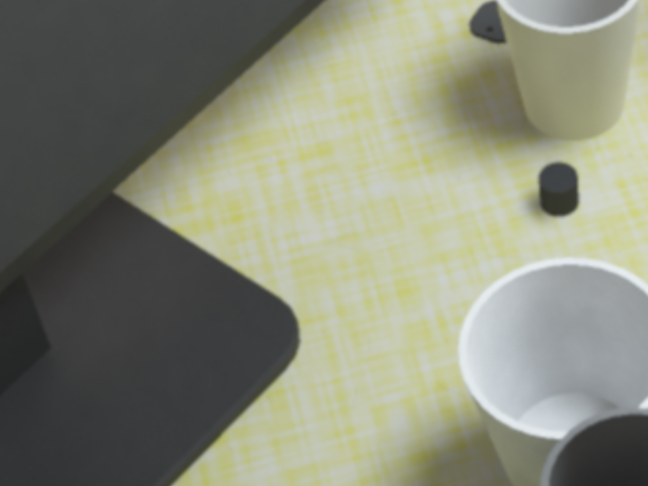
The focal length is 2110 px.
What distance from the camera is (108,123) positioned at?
0.909 m

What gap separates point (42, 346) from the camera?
96.9 centimetres

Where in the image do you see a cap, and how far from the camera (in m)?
(559, 189), 0.983 m

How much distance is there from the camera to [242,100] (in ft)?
3.504

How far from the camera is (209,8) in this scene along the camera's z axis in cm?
92.5

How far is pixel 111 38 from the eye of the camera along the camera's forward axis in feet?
2.898

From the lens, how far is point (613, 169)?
1010 mm

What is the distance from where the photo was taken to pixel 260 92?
1.070 metres
